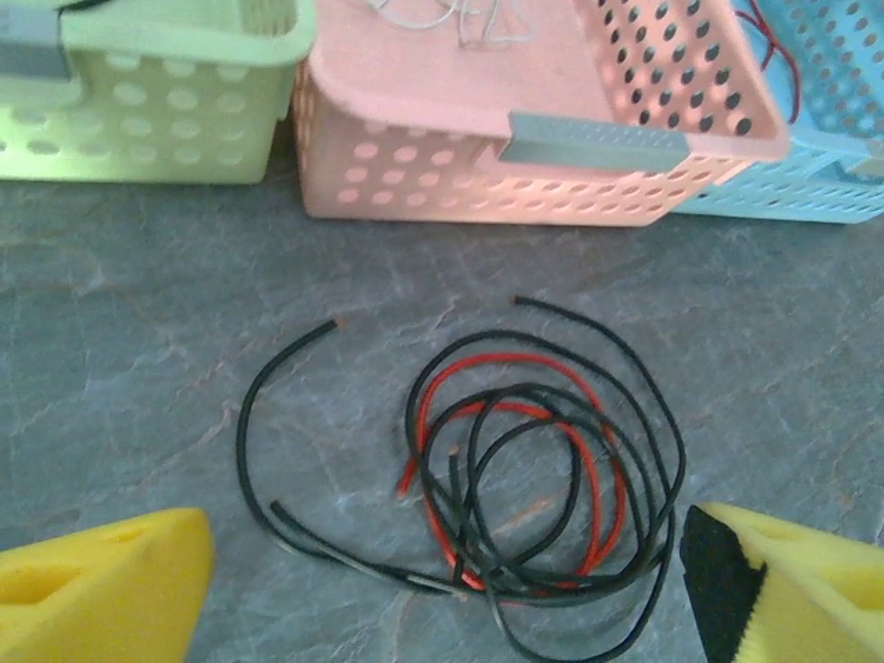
Is the blue basket seen at [830, 178] sitting left or right of the pink basket seen at [673, 72] in the photo?
A. right B. left
=> A
Toward the pink basket seen at [673, 72] in the image: is the blue basket seen at [830, 178] moved up or down?
A. up B. down
=> A
